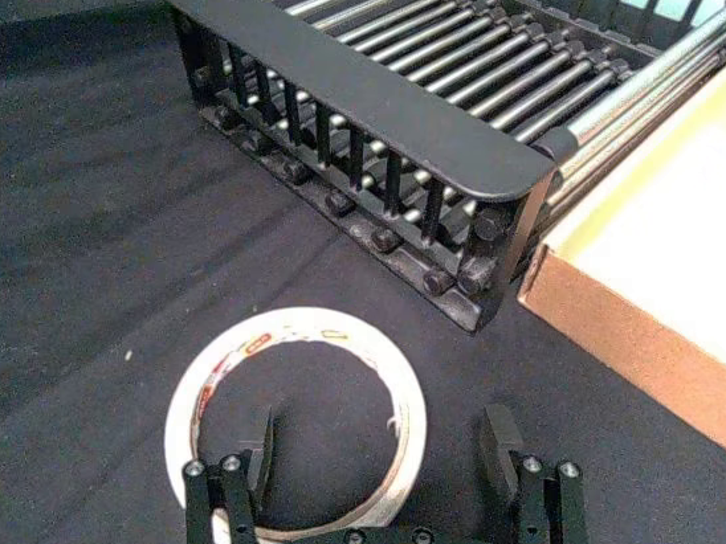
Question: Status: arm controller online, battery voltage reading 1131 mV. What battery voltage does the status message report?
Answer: The reported battery voltage is 1131 mV.

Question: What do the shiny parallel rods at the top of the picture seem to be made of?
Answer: The rods seem to be made of metal.

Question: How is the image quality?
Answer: Grainy, with an overexposed right side

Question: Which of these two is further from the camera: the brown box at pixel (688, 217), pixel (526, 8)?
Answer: Pixel (526, 8).

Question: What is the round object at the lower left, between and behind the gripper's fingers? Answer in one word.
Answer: Tape

